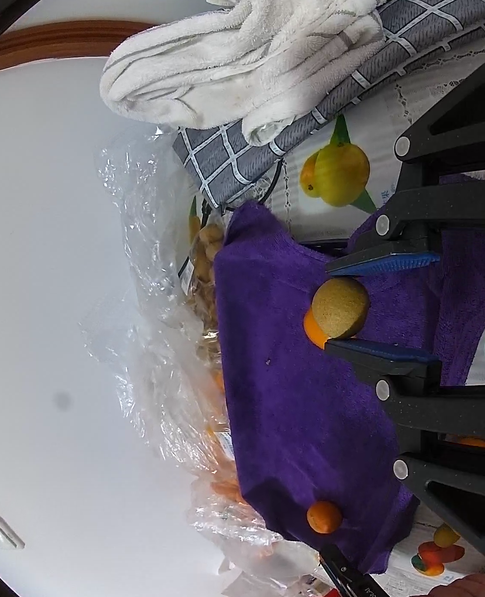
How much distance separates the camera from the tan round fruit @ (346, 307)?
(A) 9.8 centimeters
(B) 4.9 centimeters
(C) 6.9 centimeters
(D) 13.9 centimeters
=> A
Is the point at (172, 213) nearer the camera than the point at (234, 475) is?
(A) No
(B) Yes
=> B
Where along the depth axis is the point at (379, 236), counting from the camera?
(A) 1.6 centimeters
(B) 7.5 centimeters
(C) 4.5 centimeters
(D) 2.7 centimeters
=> B
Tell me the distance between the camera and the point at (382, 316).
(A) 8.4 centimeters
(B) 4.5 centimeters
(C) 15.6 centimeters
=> C
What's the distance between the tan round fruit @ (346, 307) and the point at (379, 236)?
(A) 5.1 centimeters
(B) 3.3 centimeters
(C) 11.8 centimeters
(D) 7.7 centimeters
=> B
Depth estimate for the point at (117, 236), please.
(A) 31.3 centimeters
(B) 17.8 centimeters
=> A
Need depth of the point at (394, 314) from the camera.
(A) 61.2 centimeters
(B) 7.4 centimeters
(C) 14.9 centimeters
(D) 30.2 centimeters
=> C
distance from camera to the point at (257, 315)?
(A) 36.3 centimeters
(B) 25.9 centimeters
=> B
